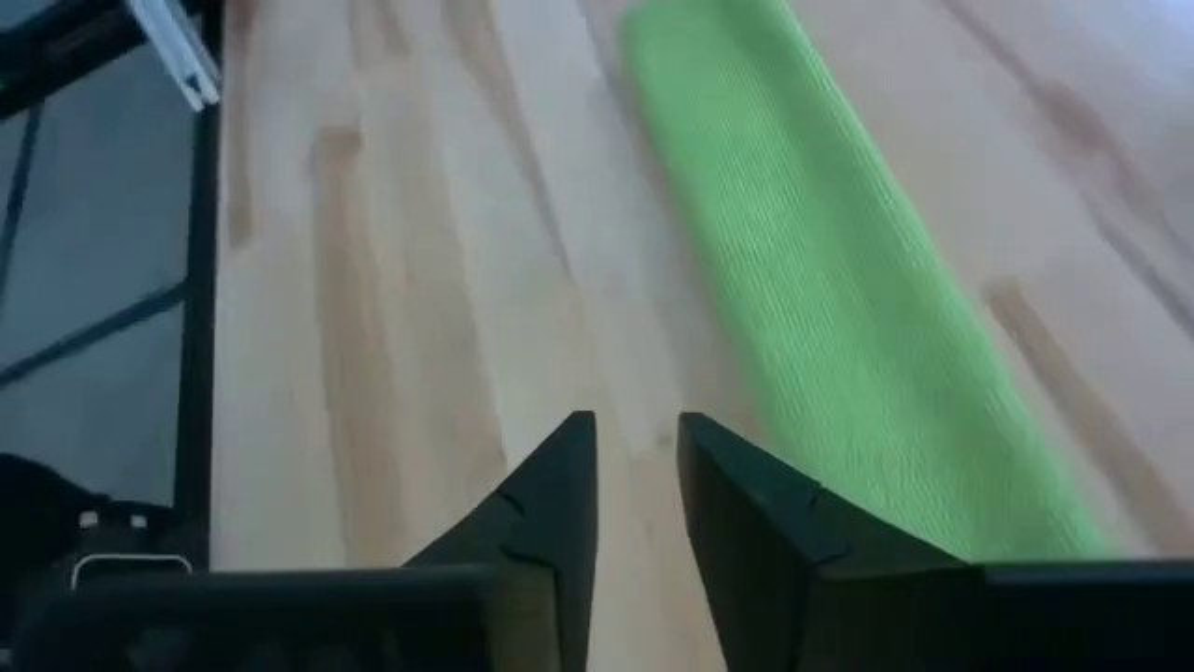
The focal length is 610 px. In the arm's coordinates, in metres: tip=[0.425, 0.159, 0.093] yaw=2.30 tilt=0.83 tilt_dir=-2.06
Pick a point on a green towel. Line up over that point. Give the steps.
Green towel: at (898, 420)
Where the gripper would land: (735, 504)
Gap right in the image ≈ 0.052 m
Gap up in the image ≈ 0.024 m
Image right, in the arm's axes = (cos(yaw), sin(yaw)) = (cos(2.30), sin(2.30)) = (-0.666, 0.746)
Image up, in the arm's axes = (-sin(yaw), cos(yaw)) = (-0.746, -0.666)
Move = gap right × image right + gap up × image up = 0.052 × (-0.666, 0.746) + 0.024 × (-0.746, -0.666) = (-0.053, 0.023) m
New position = tip + move = (0.425, 0.159) + (-0.053, 0.023) = (0.372, 0.182) m
Length of the move = √((-0.053)² + 0.023²) = 0.058 m
Lined up already (within 0.02 m)? 0.058 ≥ 0.02, so no
